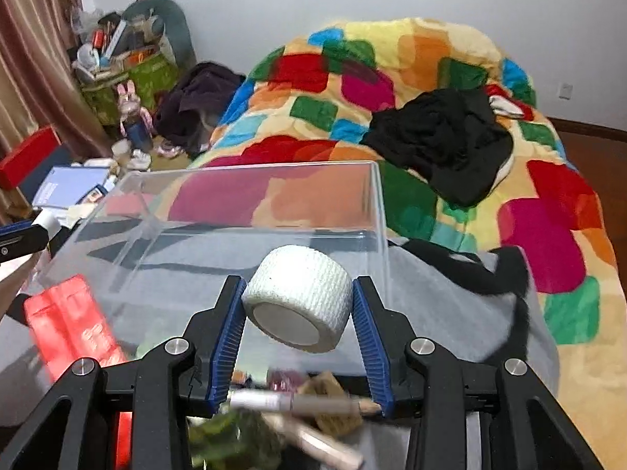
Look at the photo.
- I need the red packet @ (67, 322) at the white tape roll @ (297, 297). Do I move it left or right in the picture?
- right
- Is the white tape roll @ (297, 297) under 7 centimeters wide?
- yes
- Compared with the white tape roll @ (297, 297), is the red packet @ (67, 322) closer to the camera or farther from it?
- farther
